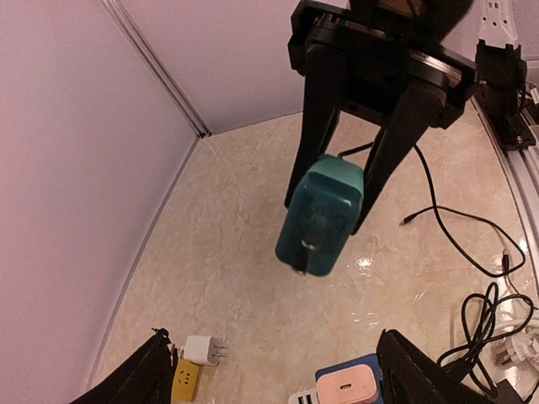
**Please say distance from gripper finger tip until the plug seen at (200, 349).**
It's 330 mm.

